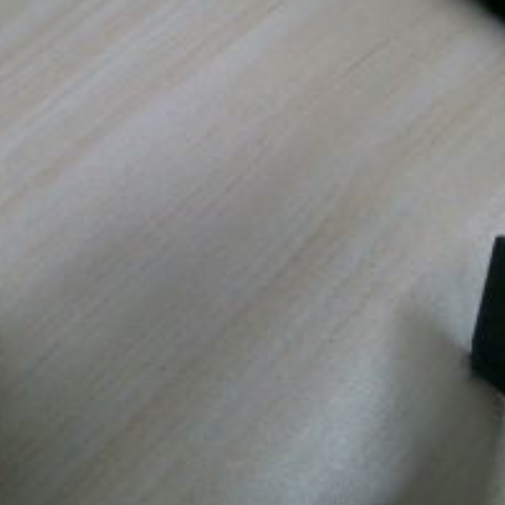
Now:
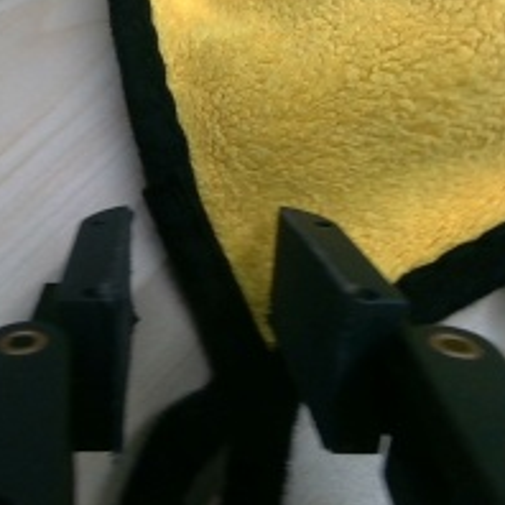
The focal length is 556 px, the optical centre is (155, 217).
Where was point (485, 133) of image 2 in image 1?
out of view
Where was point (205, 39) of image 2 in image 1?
out of view
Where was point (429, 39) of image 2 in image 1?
out of view
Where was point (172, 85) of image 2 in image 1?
out of view
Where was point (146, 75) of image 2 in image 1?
out of view
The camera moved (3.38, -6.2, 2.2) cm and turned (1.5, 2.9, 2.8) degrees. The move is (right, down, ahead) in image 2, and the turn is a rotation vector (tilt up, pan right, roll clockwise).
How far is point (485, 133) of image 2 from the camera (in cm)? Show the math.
In image 1: out of view, so can't triangulate
Estimated depth ≈ 11.2 cm
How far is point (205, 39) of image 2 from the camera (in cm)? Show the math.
In image 1: out of view, so can't triangulate
Estimated depth ≈ 13.6 cm
